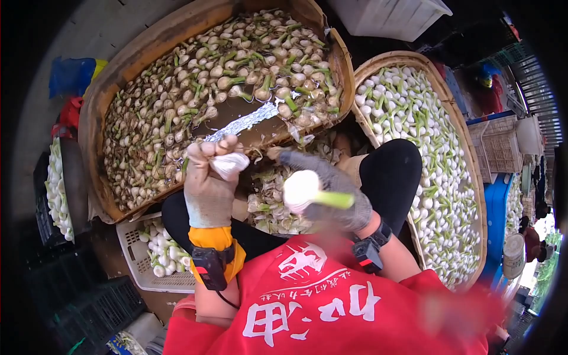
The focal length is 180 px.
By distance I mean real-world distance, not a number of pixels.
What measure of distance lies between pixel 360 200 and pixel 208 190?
0.701 ft

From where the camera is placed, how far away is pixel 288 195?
21.5cm

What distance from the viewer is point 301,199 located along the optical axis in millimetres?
211

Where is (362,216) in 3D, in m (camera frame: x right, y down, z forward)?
(0.102, 0.039, 0.240)

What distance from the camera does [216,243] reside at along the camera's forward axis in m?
0.249

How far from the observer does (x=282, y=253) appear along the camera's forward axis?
0.310 metres

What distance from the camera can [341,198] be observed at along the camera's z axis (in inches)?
7.02

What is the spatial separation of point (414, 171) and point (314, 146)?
0.437 metres

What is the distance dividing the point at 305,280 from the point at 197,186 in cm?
20.4

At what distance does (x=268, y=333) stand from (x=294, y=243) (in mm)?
187

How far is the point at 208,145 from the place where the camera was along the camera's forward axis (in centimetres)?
23.1

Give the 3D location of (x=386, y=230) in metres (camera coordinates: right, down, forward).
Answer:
(0.159, 0.068, 0.261)

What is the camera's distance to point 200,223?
0.776 feet

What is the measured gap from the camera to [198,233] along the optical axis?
0.784 feet

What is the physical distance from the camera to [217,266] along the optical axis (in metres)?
0.224

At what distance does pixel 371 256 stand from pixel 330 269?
6.4cm

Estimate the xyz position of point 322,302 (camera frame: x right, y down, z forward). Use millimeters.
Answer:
(43, 147, 200)
